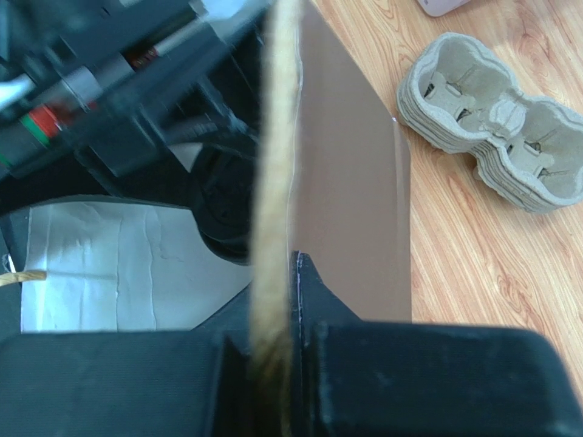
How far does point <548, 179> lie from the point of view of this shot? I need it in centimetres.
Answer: It's 41.9 centimetres away.
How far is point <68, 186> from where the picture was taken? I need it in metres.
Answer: 0.175 metres or so.
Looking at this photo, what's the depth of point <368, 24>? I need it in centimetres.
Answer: Its depth is about 47.6 centimetres.
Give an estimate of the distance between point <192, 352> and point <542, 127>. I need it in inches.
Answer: roughly 19.2 inches
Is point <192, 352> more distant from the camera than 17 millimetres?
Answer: yes
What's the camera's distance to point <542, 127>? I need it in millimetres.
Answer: I'd say 419 millimetres.
